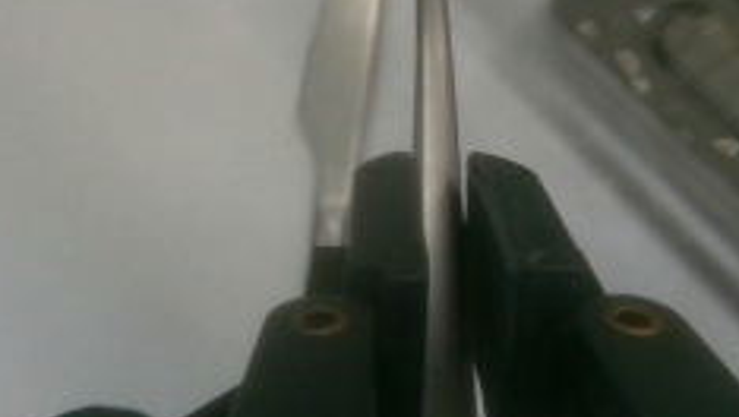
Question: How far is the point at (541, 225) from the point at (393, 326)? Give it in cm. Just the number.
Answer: 2.1

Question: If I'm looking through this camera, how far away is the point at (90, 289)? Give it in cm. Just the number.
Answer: 21.7

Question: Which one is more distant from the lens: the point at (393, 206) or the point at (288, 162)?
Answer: point at (288, 162)

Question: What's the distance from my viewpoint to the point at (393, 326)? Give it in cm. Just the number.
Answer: 7.6

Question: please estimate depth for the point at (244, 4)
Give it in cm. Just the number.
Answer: 22.4

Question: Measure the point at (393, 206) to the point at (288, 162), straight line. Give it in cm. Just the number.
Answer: 13.6

